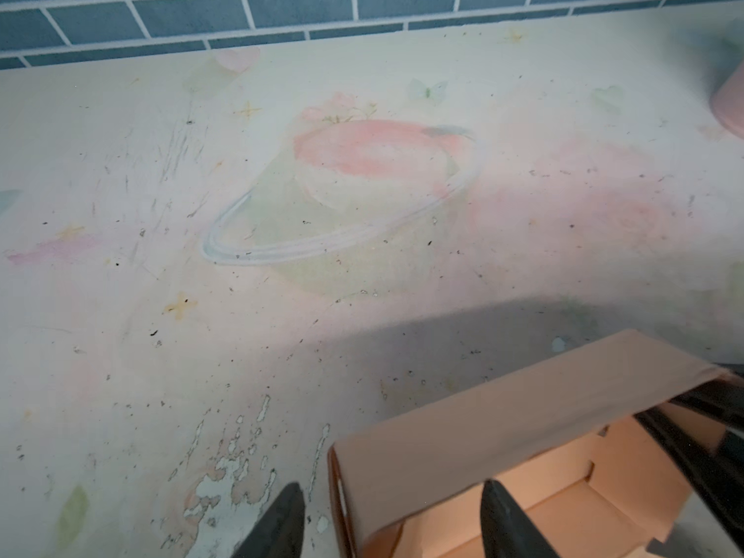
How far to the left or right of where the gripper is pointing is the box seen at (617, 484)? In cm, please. right 12.6
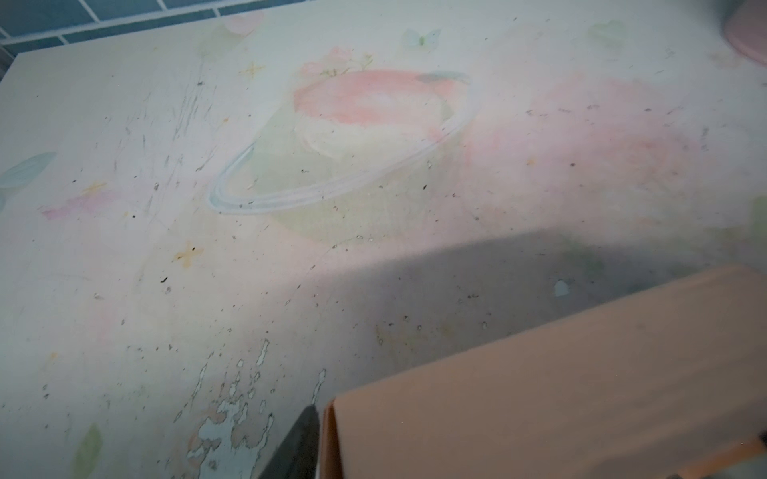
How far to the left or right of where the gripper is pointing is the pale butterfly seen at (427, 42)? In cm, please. right 6.7
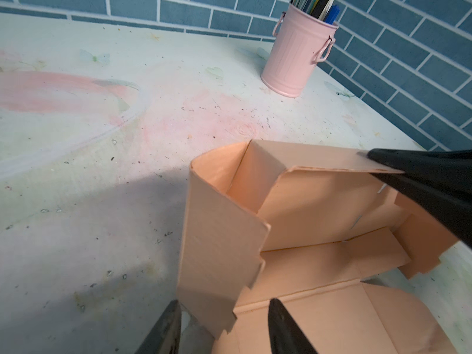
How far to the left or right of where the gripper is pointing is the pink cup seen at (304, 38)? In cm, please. right 14.4
